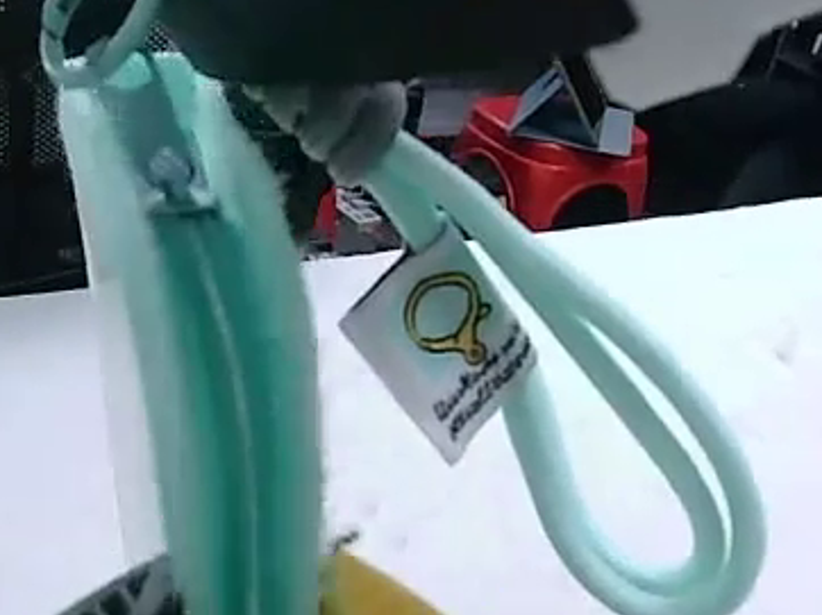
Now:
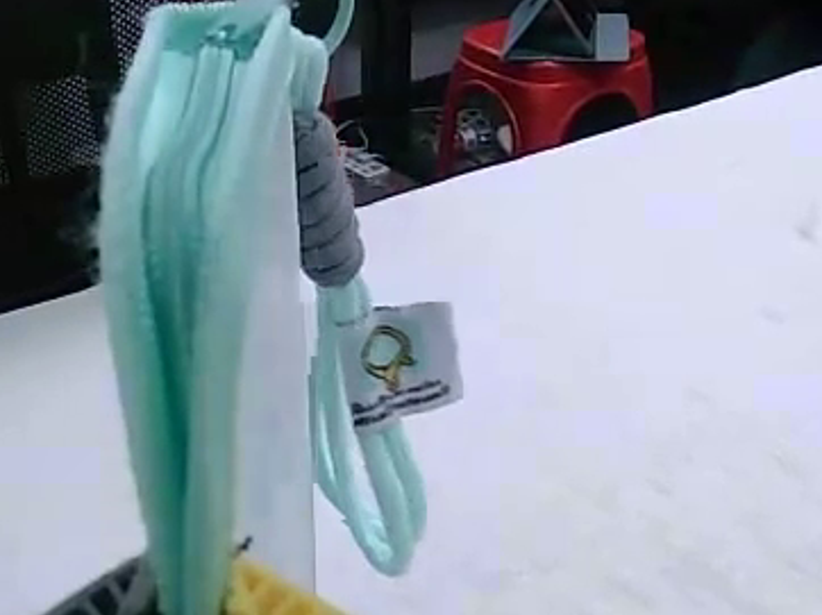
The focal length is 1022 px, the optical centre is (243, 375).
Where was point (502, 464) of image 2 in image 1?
[465, 527]
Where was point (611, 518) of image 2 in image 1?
[564, 598]
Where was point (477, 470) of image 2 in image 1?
[440, 530]
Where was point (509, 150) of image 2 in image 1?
hidden
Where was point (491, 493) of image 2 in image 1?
[450, 554]
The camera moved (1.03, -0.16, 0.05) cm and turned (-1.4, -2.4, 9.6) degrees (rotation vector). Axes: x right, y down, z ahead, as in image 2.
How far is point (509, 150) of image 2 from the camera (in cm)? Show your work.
Match in image 1: hidden, so can't triangulate
Estimated depth ≈ 159.8 cm
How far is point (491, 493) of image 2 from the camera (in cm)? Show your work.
Match in image 1: (450, 554)
Lens distortion: small
Corrected for the turn = (450, 554) rotated by (1.4, 2.4, -9.6) degrees = (519, 489)
Parallax in x = 519 - 491 = 28 px
Pixels from centre = 519 - 243 = 276 px
Depth = (focal length · move right - pixels from centre · move ahead) / parallax = (1022 · 1.03 - 276 · 0.05) / 28 = (1052.66 - 13.8) / 28 = 1038.86 / 28 = 37.1 cm
